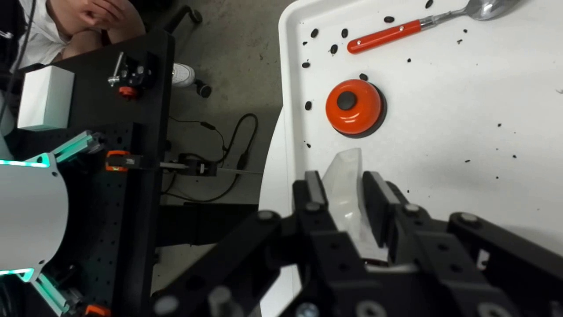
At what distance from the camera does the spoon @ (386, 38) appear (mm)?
387
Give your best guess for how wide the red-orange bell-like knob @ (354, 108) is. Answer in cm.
6.5
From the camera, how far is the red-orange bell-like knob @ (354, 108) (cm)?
36.8
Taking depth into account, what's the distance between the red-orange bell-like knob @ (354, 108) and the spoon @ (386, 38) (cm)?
9.9
